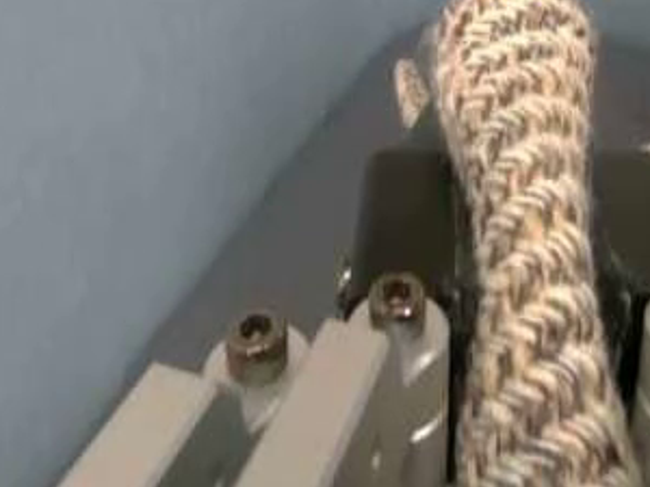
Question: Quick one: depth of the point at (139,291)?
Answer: Roughly 24.3 in

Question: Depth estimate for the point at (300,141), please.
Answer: Roughly 28.7 in

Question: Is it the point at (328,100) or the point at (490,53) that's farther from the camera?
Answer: The point at (328,100)

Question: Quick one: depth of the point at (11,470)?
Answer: Roughly 22.2 in

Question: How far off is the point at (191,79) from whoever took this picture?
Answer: Roughly 23.8 in

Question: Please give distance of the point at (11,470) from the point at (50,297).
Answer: Roughly 3.9 in

